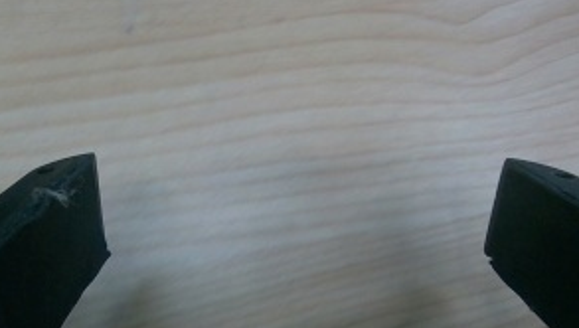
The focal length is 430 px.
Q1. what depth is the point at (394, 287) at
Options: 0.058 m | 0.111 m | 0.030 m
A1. 0.111 m

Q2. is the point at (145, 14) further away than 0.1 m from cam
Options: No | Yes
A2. Yes

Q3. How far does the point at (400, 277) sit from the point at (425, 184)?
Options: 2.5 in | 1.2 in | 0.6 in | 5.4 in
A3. 1.2 in

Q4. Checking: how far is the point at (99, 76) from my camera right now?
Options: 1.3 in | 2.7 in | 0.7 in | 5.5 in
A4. 5.5 in

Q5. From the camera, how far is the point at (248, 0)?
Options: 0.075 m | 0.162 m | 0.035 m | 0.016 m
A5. 0.162 m

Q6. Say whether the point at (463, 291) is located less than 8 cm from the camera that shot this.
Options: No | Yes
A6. No

